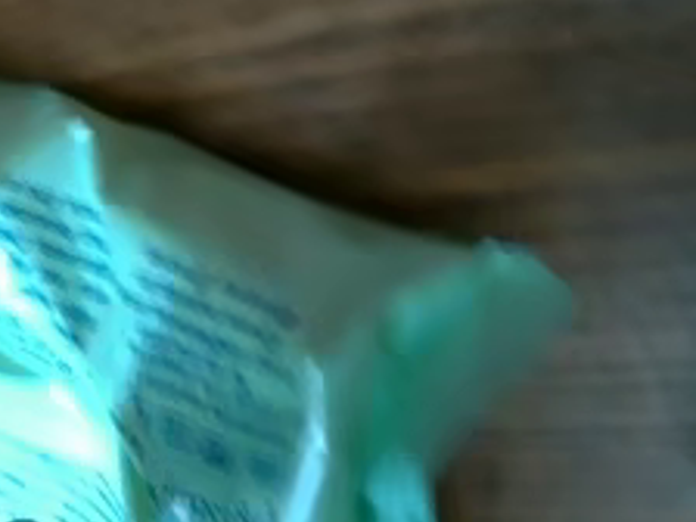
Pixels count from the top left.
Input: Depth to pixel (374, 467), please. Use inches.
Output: 3.4
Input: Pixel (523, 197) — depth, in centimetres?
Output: 10.2
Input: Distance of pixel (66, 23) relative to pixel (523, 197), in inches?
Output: 2.3
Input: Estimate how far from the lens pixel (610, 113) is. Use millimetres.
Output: 94
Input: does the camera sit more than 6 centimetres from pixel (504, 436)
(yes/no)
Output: Yes.
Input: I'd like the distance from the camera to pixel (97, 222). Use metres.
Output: 0.094
